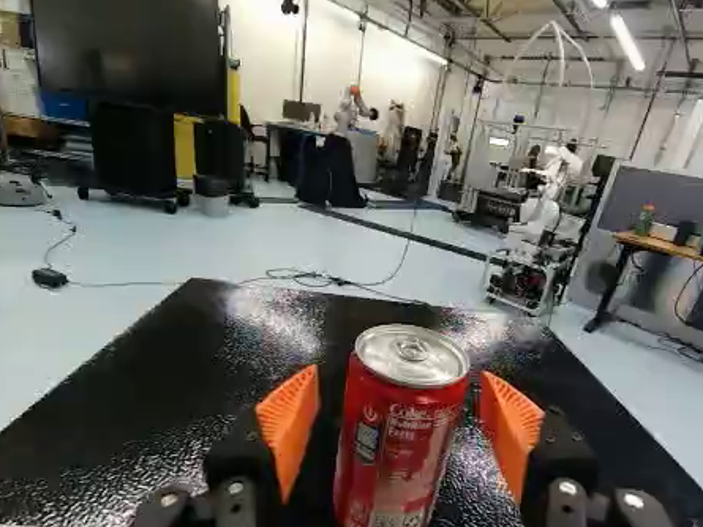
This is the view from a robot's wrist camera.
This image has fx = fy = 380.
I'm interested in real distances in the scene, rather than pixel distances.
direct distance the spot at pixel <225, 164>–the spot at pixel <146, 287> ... 2.60m
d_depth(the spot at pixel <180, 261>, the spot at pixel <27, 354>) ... 1.26m
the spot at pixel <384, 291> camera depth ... 2.81m
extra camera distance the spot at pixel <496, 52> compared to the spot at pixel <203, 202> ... 3.51m
